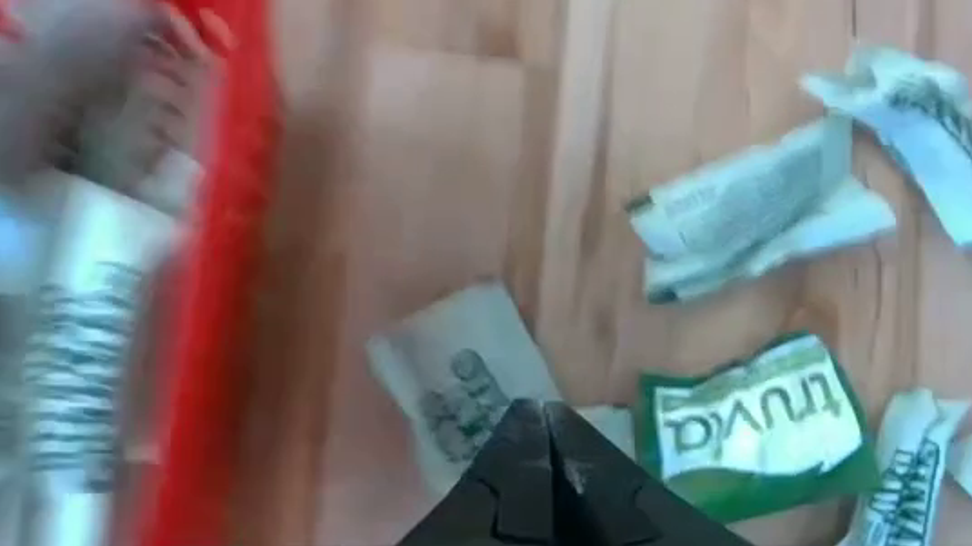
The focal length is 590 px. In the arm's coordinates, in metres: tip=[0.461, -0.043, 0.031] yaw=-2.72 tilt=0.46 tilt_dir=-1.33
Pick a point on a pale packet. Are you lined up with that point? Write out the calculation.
Pale packet: at (452, 380)
Where the gripper would land: (530, 428)
Gap right in the image ~ -0.017 m
Gap up in the image ~ 0.011 m
Image right, in the arm's axes = (cos(yaw), sin(yaw)) = (cos(-2.72), sin(-2.72)) = (-0.912, -0.409)
Image up, in the arm's axes = (-sin(yaw), cos(yaw)) = (0.409, -0.912)
Move = gap right * image right + gap up * image up = -0.017 * (-0.912, -0.409) + 0.011 * (0.409, -0.912) = (0.020, -0.003) m
Goal = tip + move = (0.461, -0.043) + (0.020, -0.003) = (0.481, -0.046) m
Distance to move = sqrt(0.020**2 + (-0.003)**2) = 0.02022 m
Lined up (within 0.02 m)? 0.02022 >= 0.02, so no
